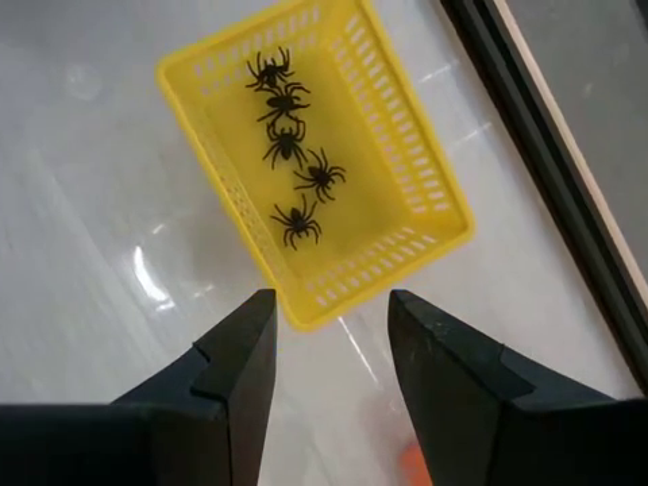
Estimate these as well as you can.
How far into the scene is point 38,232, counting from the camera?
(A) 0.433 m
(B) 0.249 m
(B) 0.249 m
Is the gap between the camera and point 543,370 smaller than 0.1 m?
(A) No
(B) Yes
(B) Yes
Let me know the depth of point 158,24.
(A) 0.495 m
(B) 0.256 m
(B) 0.256 m
